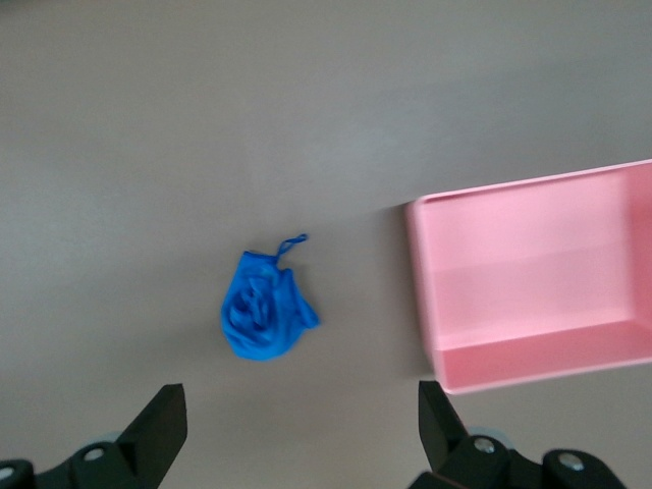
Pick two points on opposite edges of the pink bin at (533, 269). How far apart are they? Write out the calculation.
Real span ≈ 25.6 cm
Edge pixels: (526, 180), (557, 376)
Span in the image = sqrt((557 - 526)^2 + (376 - 180)^2) = 198 px
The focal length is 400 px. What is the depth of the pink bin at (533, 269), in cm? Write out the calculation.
Depth = focal length * real span / span in the image = 400 * 25.6 / 198 = 51.7 cm
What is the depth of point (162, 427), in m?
0.13
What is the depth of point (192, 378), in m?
0.57
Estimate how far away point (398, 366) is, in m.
0.57
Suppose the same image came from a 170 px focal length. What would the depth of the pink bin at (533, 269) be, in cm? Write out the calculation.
Depth = focal length * real span / span in the image = 170 * 25.6 / 198 = 22.0 cm
